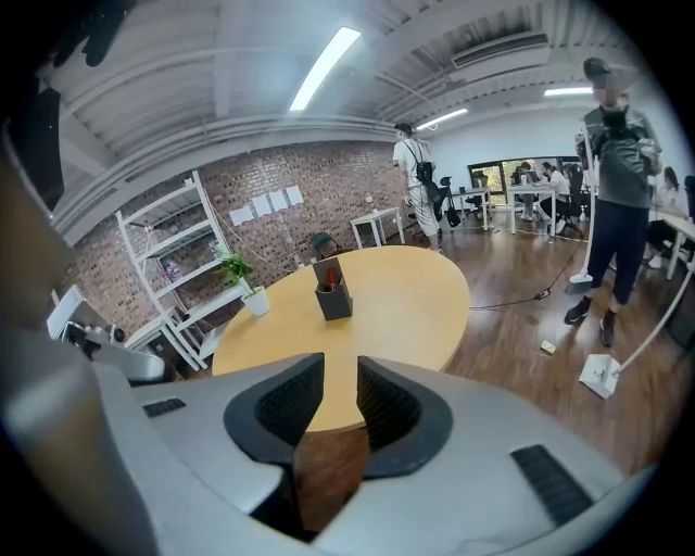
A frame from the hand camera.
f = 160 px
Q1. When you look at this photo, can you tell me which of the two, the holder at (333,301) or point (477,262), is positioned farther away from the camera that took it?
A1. point (477,262)

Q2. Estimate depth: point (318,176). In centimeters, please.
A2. 253.1 centimeters

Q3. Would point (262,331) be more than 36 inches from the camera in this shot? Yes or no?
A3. no

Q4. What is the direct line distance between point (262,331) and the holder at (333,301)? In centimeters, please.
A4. 29.9 centimeters

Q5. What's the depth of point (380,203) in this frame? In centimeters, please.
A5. 338.1 centimeters

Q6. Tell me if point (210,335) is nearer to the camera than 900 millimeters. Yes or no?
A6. no

